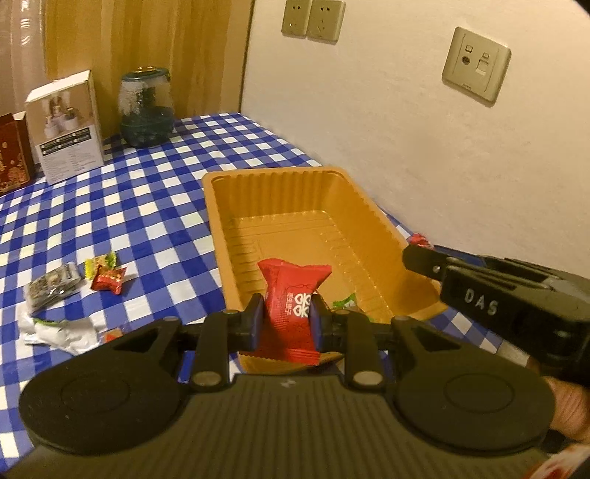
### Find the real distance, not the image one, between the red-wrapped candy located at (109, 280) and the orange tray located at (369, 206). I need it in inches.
13.1 inches

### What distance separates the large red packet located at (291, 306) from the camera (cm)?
14.4 centimeters

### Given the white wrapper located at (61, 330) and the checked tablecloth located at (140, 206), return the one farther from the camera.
The checked tablecloth

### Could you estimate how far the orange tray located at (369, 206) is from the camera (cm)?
35.0 centimeters

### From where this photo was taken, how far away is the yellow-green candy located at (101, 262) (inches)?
11.0 inches

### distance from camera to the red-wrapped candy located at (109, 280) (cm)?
26.0 centimeters

